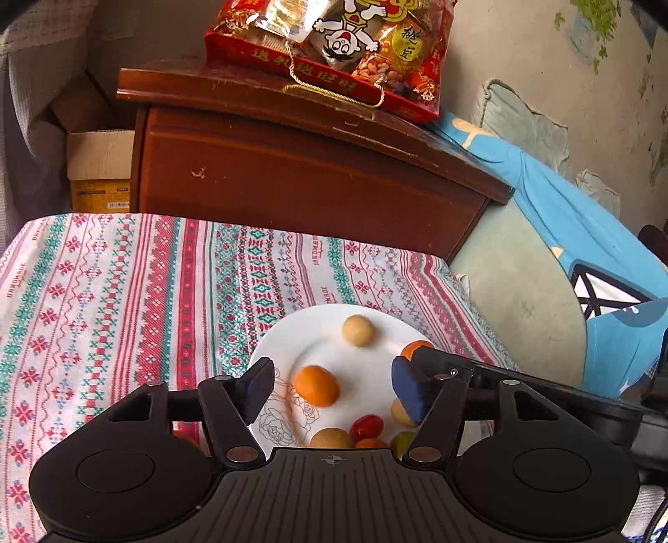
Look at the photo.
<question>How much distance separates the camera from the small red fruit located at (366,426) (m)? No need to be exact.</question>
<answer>The small red fruit located at (366,426) sits about 0.20m away.</answer>
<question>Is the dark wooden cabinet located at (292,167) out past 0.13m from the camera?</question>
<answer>Yep</answer>
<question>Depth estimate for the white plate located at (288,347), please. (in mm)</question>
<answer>Around 240mm.</answer>
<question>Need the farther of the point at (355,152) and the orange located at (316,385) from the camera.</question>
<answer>The point at (355,152) sits farther back.</answer>
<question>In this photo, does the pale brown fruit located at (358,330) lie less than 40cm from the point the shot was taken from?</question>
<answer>Yep</answer>
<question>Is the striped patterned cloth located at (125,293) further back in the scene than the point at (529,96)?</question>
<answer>Nope</answer>
